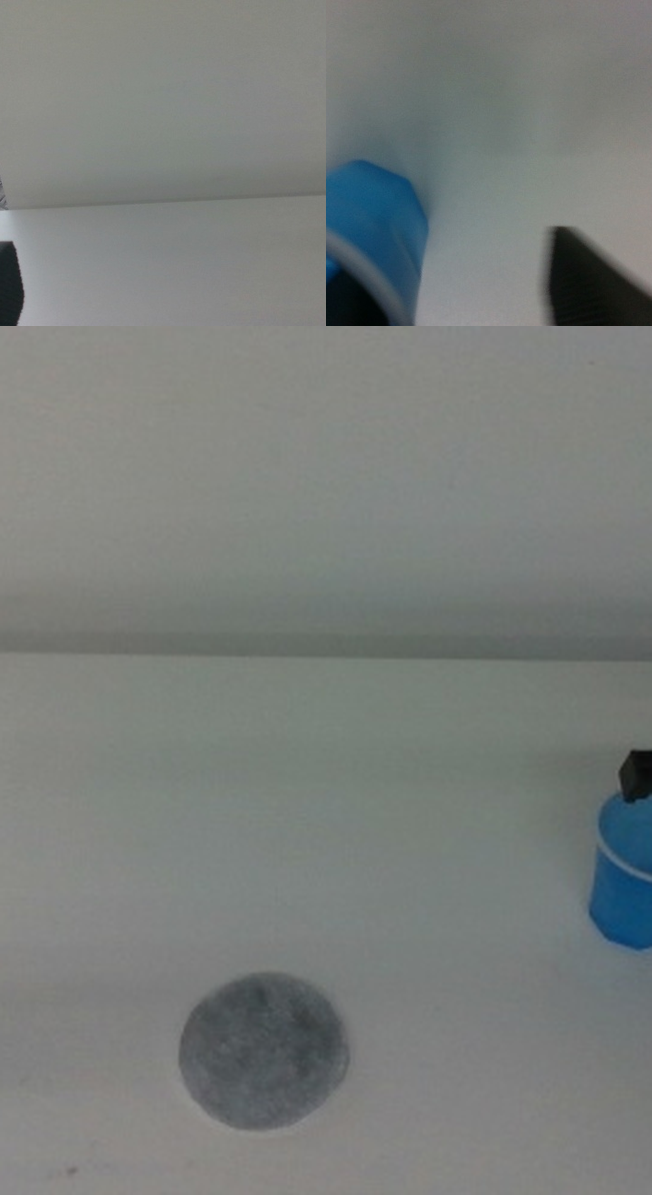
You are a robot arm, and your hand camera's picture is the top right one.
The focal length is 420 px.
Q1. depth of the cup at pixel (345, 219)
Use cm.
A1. 14 cm

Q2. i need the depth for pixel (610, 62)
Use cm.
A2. 14 cm

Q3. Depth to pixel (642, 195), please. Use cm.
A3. 15 cm

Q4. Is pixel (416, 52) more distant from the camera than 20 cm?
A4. No

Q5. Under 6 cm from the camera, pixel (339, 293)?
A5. No

